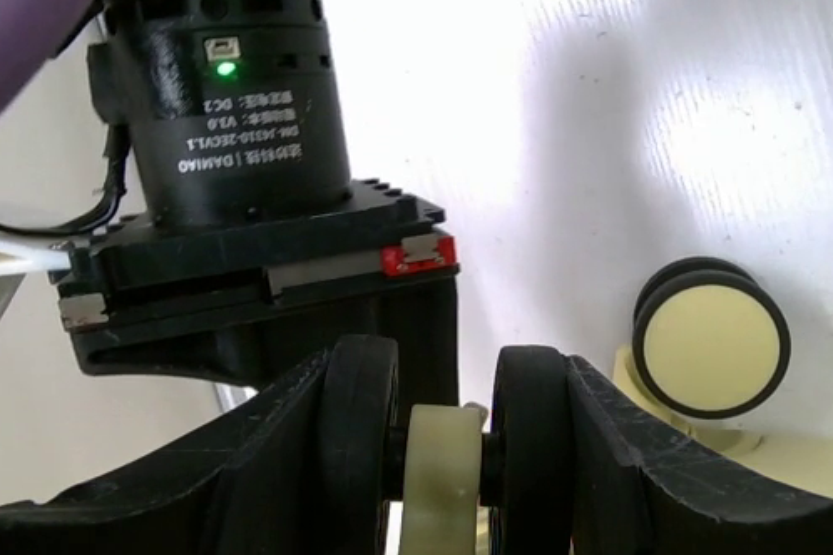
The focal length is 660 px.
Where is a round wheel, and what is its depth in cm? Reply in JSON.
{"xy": [531, 522], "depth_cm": 11.6}
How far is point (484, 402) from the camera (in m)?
0.35
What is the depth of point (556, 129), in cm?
30.5
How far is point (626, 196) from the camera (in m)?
0.29
